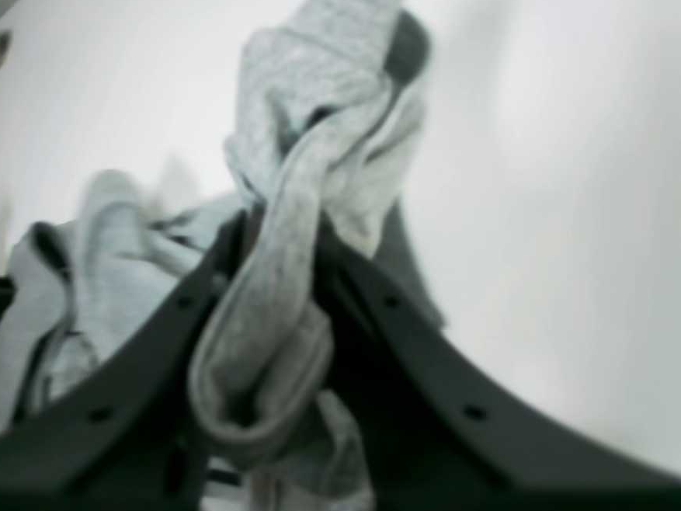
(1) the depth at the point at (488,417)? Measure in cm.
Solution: 5.9 cm
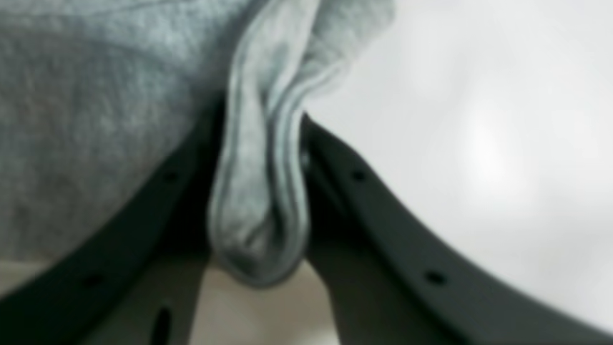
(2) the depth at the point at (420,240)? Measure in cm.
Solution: 7.0 cm
